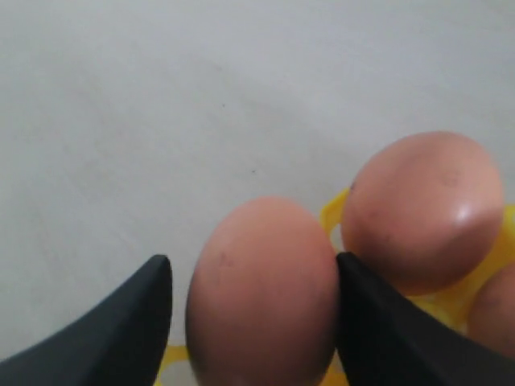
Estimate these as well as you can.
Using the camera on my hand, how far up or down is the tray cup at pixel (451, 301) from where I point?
Nudge it 0.016 meters down.
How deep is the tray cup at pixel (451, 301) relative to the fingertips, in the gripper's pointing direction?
That'd be 0.011 meters.
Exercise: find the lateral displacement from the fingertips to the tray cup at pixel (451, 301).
Maybe 0.067 meters right.
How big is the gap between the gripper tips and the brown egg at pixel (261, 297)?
Roughly 0.029 meters.
